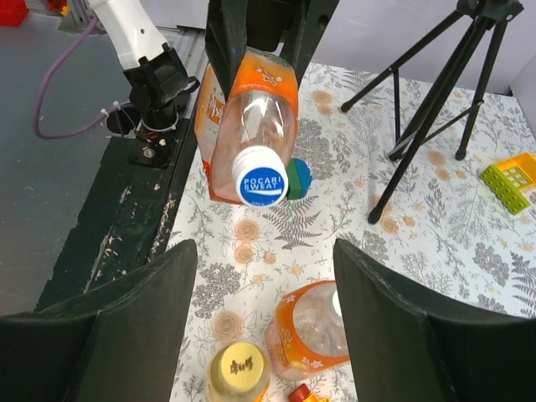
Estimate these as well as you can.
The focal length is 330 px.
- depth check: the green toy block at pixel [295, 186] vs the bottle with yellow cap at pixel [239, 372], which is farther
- The green toy block, by depth.
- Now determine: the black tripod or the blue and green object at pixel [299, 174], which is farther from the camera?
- It would be the blue and green object.
